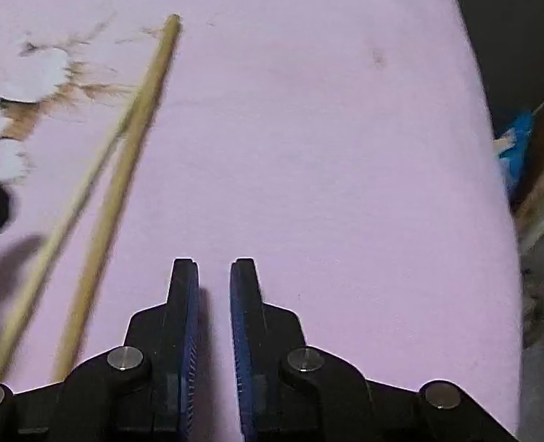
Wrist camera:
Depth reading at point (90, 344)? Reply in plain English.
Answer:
Its depth is about 130 mm.
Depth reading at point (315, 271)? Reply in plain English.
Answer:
Its depth is about 154 mm.
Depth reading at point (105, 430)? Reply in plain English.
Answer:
Its depth is about 65 mm.
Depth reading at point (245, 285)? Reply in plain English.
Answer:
Its depth is about 113 mm.
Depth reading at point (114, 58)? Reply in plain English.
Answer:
Its depth is about 230 mm.
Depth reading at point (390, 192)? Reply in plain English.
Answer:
Its depth is about 178 mm.
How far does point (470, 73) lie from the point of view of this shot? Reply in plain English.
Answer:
Depth: 249 mm.
